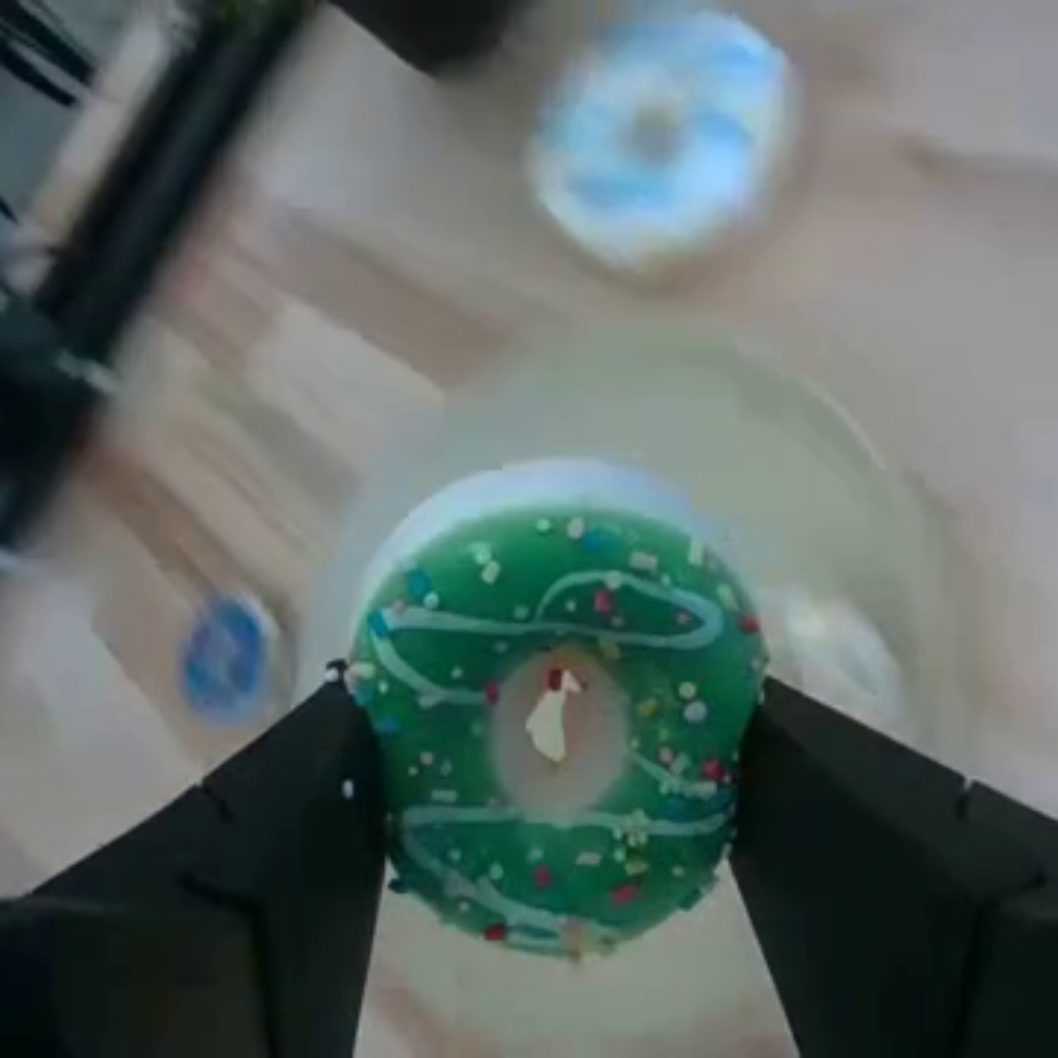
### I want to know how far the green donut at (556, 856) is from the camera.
9.5 cm.

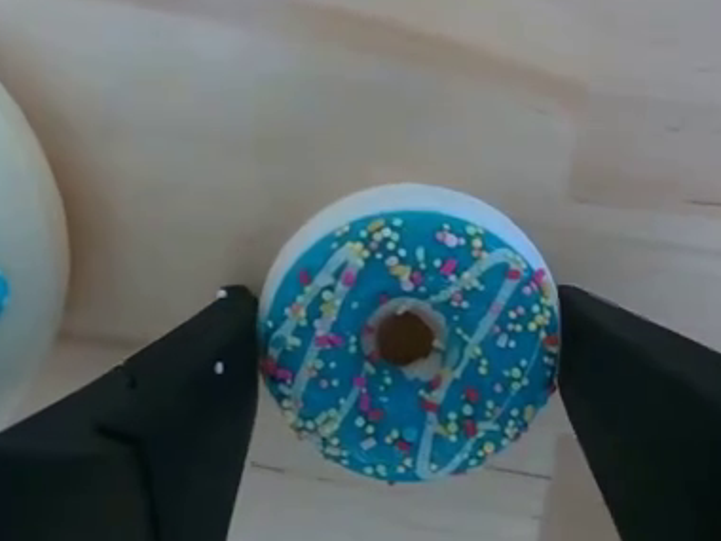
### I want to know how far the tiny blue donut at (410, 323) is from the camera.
9.9 cm.

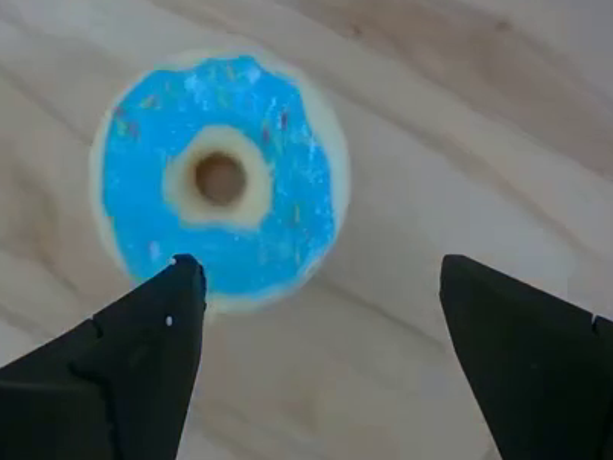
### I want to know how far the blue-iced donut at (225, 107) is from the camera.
14.7 cm.

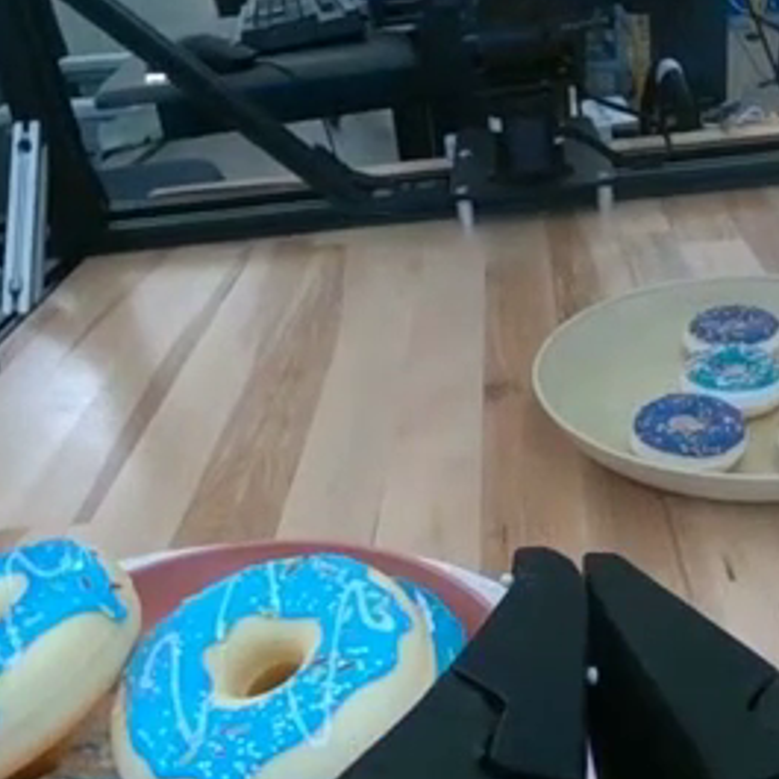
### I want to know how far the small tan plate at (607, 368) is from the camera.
48.3 cm.

